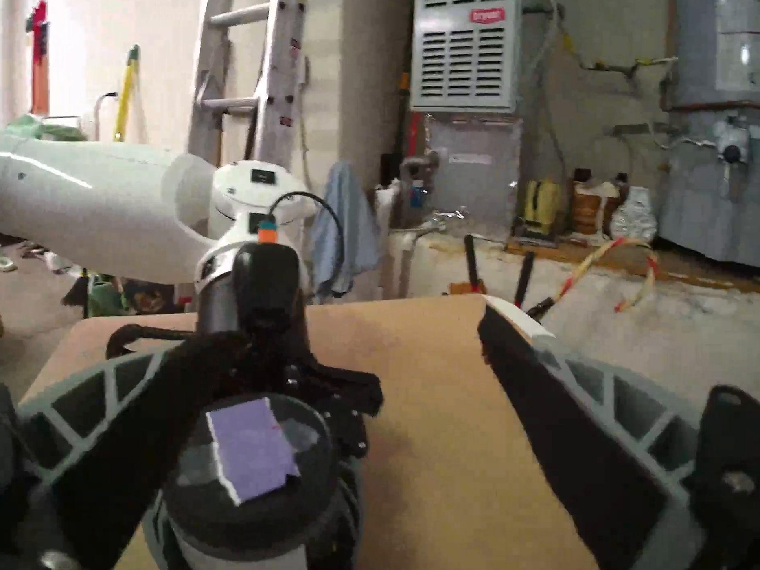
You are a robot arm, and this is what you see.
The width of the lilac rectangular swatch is 2.6 centimeters.
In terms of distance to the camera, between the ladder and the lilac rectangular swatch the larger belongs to the ladder.
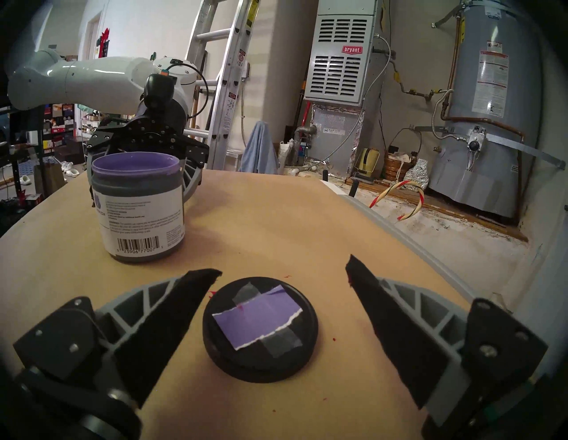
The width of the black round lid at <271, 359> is 6.9 centimeters.
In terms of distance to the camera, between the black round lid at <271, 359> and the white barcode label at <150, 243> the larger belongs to the white barcode label.
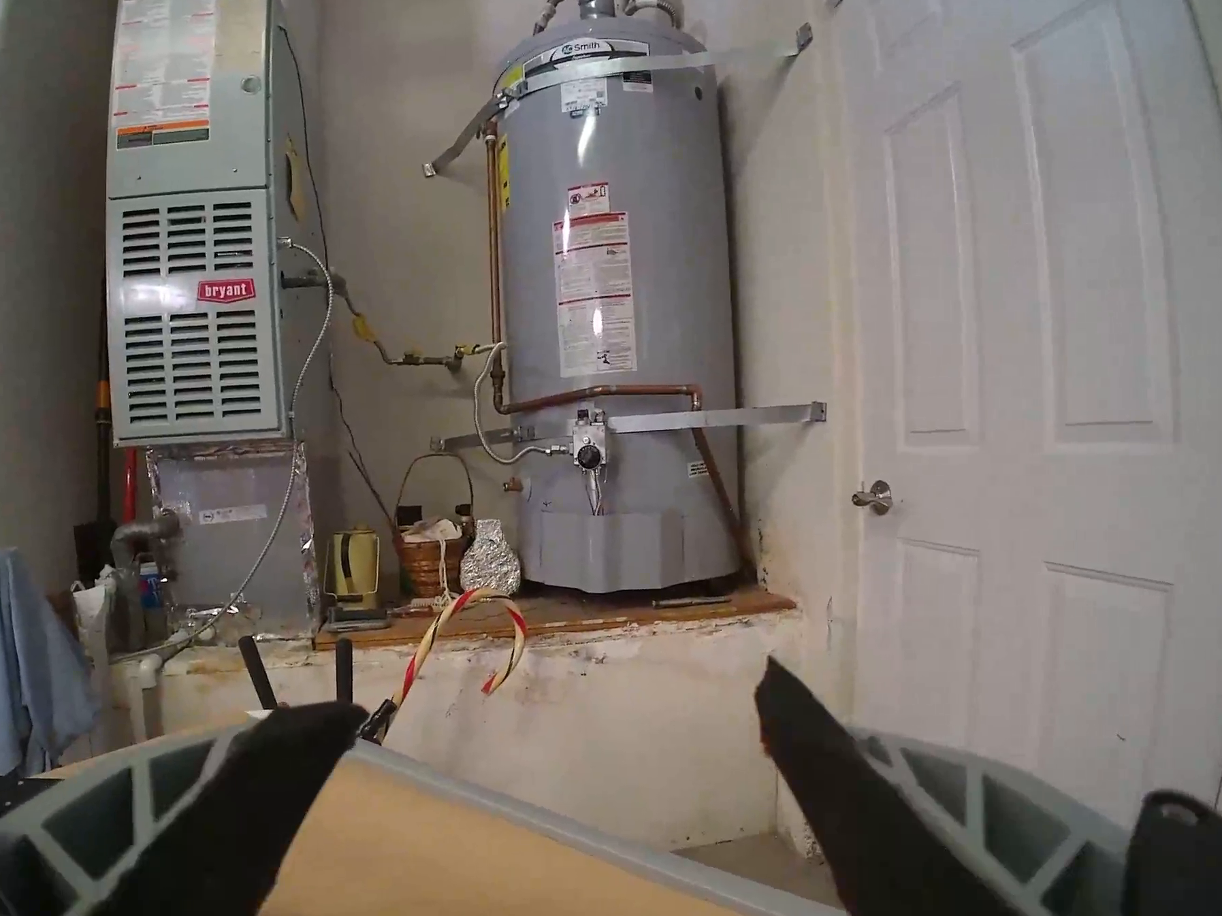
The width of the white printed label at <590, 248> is 18.4 centimeters.
